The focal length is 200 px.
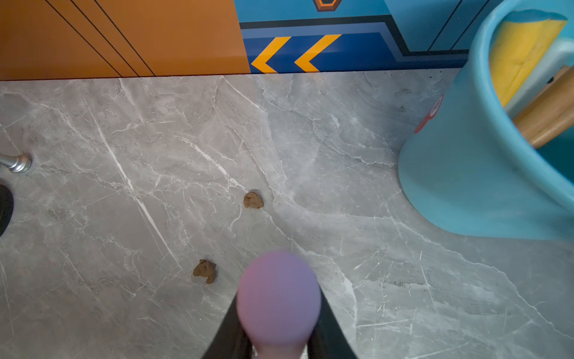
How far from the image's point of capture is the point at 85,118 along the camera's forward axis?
0.376 metres

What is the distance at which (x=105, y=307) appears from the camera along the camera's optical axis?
27.6cm

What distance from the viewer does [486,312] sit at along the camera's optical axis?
247mm

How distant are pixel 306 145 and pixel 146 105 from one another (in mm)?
305

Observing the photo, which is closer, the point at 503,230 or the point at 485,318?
the point at 503,230

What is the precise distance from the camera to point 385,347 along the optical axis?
243 millimetres

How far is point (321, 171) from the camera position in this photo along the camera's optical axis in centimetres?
31.5

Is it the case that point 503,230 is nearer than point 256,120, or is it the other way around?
point 503,230

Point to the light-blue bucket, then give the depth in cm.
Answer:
[465,173], 17.8 cm

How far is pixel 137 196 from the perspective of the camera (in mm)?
322

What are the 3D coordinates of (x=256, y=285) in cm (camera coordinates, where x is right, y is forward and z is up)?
(-0.8, 6.2, -3.2)

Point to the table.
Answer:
(155,311)

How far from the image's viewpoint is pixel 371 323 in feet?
0.825

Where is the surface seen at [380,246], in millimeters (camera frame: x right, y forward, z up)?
(137, 277, -92)

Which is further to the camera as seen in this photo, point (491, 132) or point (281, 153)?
point (281, 153)

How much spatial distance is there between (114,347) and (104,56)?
447 mm

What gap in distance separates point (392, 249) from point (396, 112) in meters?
0.207

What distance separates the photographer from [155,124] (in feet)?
1.186

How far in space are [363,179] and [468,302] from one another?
188mm

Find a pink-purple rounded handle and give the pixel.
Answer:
(278, 298)
